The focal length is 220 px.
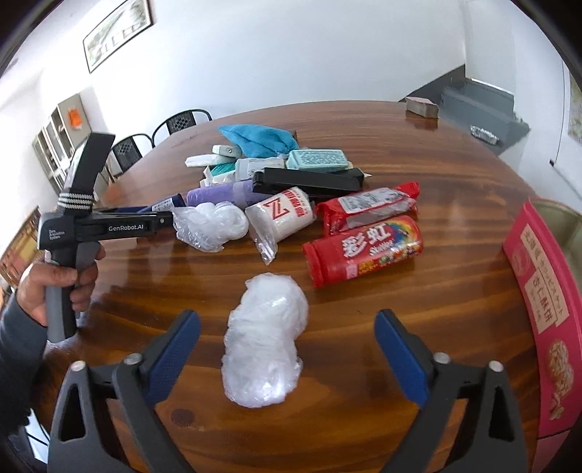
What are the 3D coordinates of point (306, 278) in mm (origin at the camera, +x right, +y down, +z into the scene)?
(15, 22, 166)

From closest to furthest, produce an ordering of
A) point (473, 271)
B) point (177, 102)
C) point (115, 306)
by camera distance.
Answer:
point (473, 271) → point (115, 306) → point (177, 102)

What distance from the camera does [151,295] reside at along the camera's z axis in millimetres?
175

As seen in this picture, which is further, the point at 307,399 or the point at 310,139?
the point at 310,139

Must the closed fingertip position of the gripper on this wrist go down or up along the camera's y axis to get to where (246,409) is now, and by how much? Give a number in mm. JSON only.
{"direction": "down", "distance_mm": 57}

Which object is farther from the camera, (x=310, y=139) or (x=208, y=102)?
(x=208, y=102)

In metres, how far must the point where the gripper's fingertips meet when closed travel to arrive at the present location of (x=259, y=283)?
0.023

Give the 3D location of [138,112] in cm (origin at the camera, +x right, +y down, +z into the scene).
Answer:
(-154.2, -140.9, 162.3)

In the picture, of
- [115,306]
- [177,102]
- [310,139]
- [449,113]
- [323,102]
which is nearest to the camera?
[115,306]

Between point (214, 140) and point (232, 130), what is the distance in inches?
9.87

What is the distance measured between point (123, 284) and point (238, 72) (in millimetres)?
1937

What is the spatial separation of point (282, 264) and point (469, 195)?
9.87 inches

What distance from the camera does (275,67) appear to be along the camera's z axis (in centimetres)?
135.8

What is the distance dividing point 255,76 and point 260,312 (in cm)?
196.6

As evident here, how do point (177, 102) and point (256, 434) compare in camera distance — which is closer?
point (256, 434)

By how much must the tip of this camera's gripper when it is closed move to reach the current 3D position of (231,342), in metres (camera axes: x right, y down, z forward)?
(-0.031, 0.014, -0.018)

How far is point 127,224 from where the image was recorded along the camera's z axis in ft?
0.536

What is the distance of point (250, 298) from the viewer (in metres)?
0.127

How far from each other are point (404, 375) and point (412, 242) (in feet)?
0.345

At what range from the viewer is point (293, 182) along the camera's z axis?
0.190 m

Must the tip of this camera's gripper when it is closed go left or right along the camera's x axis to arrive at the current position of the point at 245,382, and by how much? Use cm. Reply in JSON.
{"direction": "left", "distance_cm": 2.1}

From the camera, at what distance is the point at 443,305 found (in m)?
0.129

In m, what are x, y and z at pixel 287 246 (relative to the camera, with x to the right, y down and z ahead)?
(0.001, -0.002, 0.193)

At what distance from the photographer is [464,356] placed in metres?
0.099

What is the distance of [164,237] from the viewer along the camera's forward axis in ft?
0.763

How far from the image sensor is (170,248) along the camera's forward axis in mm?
217

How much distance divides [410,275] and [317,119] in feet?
1.578
